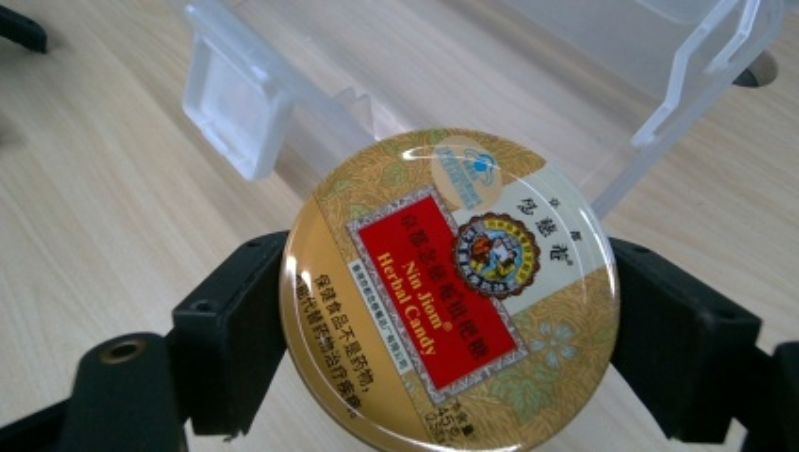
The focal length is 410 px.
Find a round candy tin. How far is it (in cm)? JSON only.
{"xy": [451, 287], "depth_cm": 7.3}
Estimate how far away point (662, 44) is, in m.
0.306
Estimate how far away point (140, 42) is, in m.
0.317
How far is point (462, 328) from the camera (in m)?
0.070
